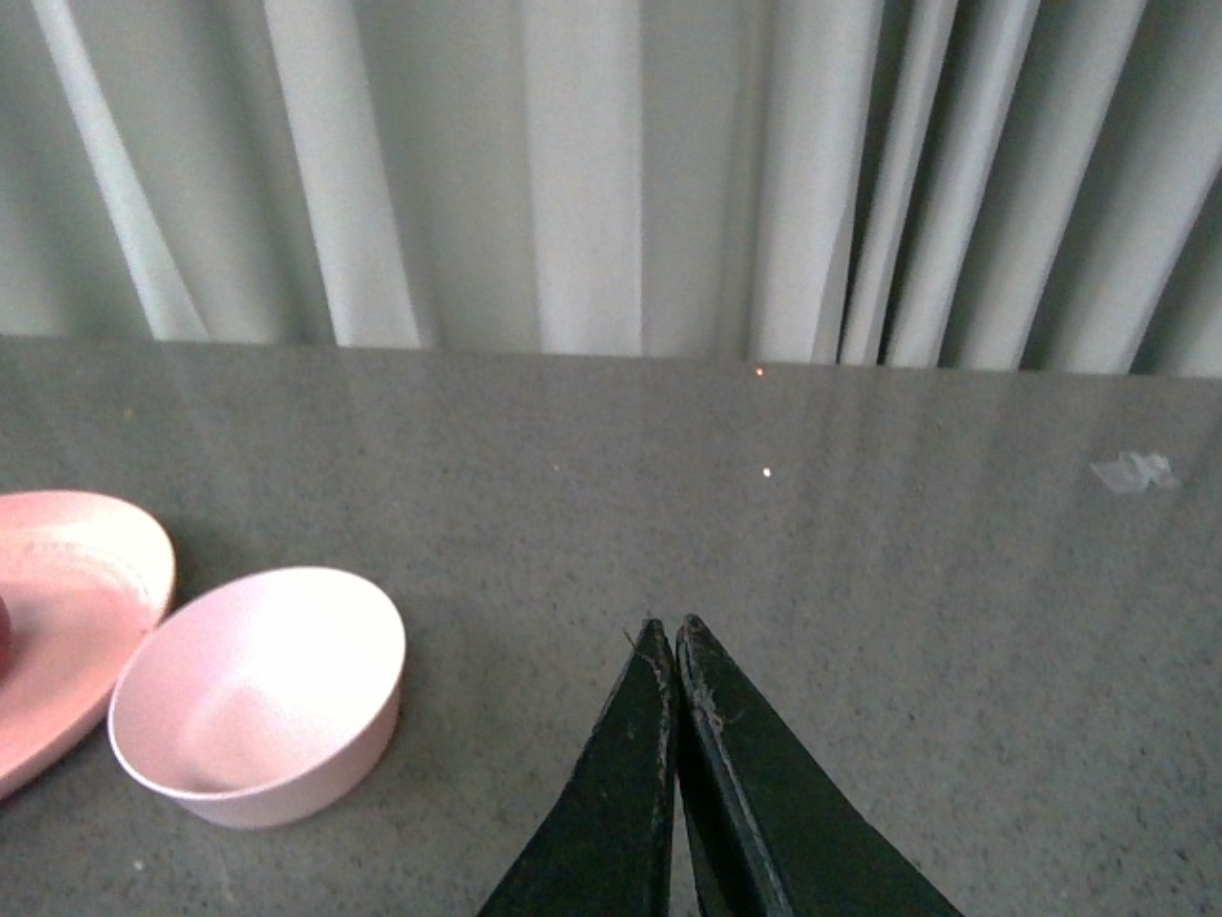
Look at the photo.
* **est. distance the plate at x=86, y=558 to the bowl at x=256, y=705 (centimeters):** 16.9
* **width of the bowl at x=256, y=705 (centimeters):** 11.8
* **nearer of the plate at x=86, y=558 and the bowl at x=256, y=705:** bowl
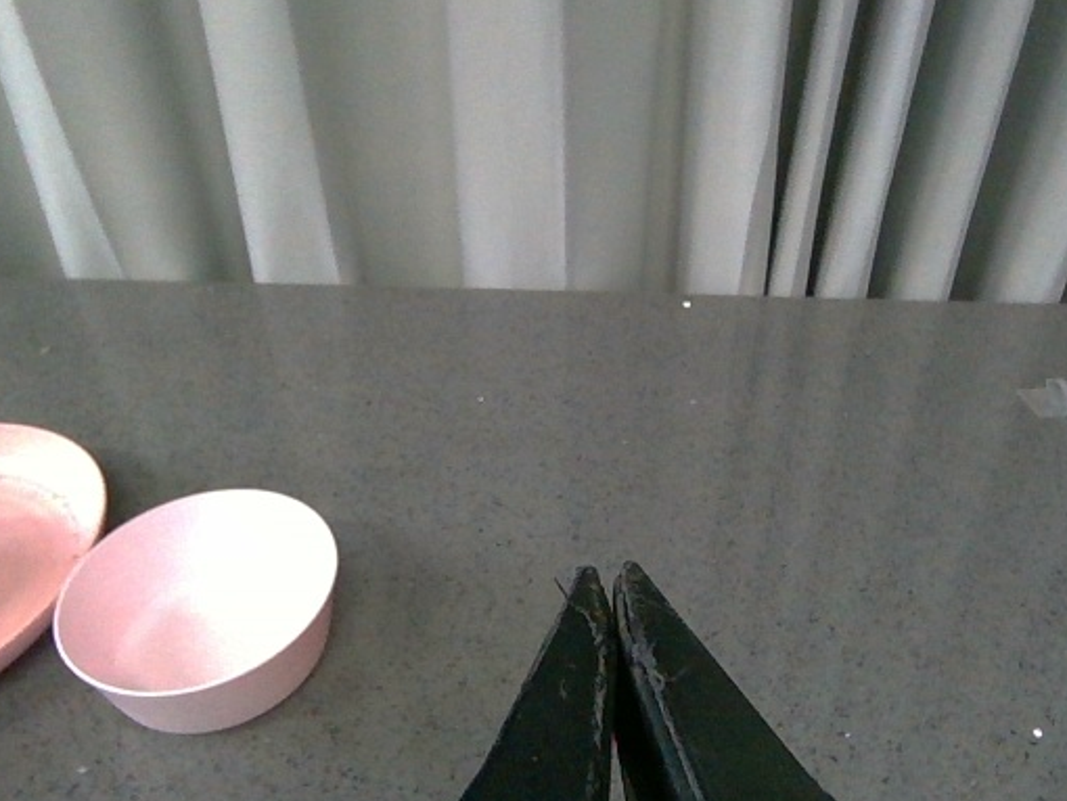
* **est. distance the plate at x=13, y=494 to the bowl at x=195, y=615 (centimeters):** 16.6
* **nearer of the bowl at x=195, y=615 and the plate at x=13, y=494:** bowl
